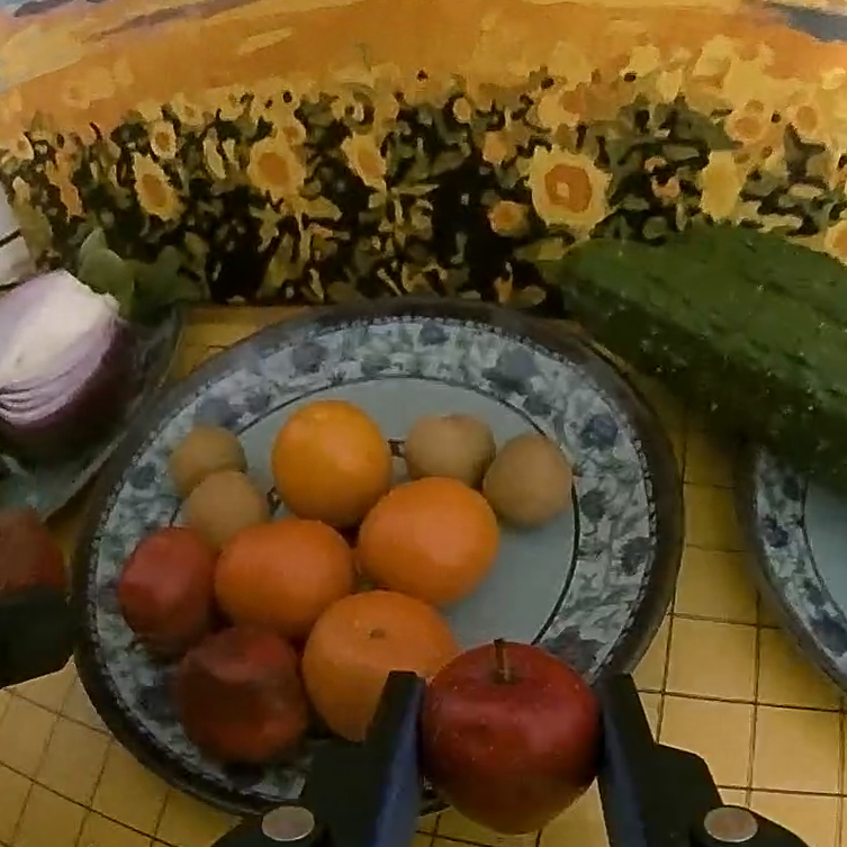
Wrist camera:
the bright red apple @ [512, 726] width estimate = 30 mm
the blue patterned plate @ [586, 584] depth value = 173 mm
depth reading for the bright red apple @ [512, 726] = 100 mm
